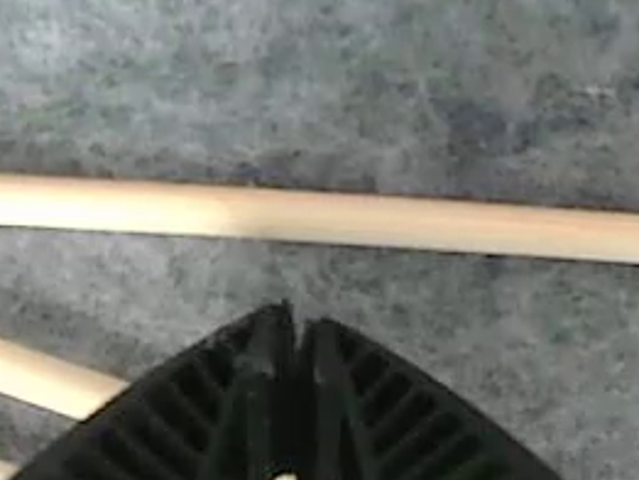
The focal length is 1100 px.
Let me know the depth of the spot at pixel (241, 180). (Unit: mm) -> The depth is 125 millimeters.
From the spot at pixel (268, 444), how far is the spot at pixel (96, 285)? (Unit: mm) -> That's roughly 31 millimeters.
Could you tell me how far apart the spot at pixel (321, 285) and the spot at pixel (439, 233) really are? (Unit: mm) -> 15 millimeters or so.
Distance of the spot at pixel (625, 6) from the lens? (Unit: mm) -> It's 119 millimeters away.
